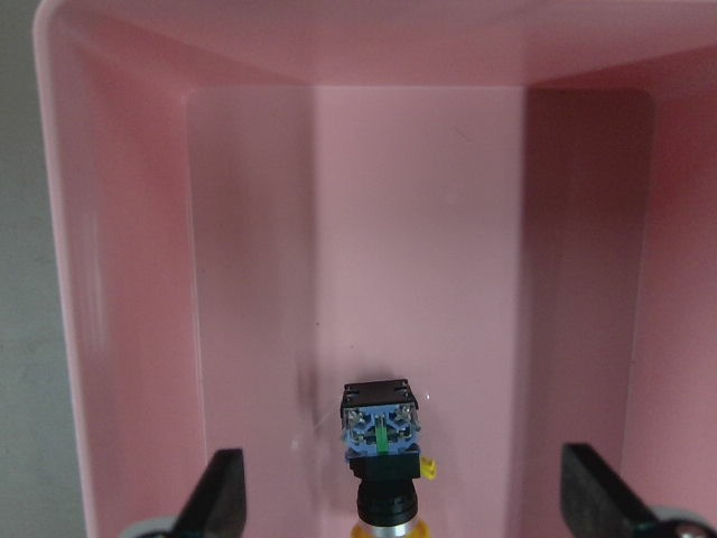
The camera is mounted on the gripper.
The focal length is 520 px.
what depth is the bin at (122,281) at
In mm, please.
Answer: 178 millimetres
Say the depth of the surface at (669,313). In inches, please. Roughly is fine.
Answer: 9 inches
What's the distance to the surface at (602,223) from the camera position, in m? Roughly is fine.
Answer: 0.25 metres
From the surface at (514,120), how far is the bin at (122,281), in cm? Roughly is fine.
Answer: 18 centimetres
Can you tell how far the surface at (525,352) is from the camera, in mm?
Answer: 257 millimetres
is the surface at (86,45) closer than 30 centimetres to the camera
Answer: yep
